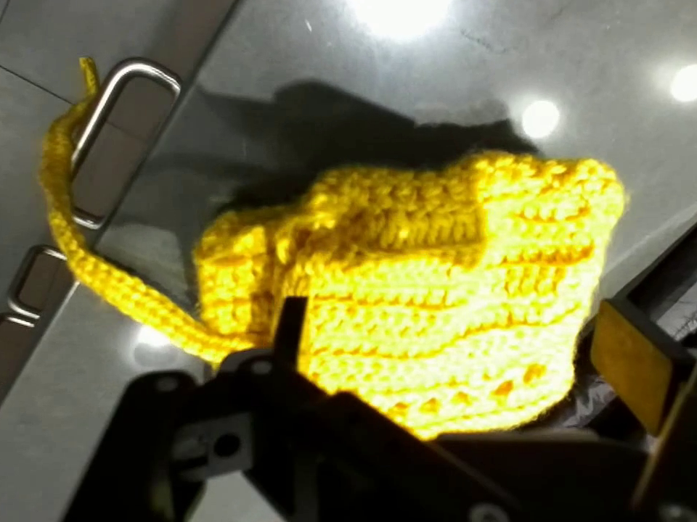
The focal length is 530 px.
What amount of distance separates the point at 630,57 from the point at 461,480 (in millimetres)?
216

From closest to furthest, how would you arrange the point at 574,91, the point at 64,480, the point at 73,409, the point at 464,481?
1. the point at 464,481
2. the point at 574,91
3. the point at 73,409
4. the point at 64,480

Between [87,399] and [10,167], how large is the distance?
3.314 feet

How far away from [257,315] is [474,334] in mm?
90

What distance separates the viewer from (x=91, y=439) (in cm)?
26.4

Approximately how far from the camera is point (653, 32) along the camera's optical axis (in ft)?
0.718

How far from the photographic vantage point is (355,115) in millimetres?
208

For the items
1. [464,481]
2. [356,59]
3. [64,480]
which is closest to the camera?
[464,481]

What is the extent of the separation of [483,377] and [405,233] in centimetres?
8.4

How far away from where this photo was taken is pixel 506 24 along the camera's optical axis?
0.203 meters

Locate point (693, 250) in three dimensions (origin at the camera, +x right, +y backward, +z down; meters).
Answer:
(0.183, -0.280, -0.006)

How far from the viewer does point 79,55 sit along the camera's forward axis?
987 millimetres

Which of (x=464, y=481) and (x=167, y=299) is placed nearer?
(x=464, y=481)

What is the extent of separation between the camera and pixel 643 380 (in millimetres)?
134

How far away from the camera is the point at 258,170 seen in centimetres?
21.1

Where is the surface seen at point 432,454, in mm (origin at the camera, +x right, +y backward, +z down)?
(13, -82, 30)

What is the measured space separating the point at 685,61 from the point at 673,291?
11.8 centimetres

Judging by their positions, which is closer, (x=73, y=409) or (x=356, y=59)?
(x=356, y=59)

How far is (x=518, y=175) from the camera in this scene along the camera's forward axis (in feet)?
0.645

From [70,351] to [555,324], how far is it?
0.690 feet

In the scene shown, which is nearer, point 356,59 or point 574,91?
point 356,59

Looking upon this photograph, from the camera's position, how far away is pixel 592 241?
8.25 inches

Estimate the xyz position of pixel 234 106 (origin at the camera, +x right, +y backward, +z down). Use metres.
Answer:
(-0.042, -0.196, -0.057)
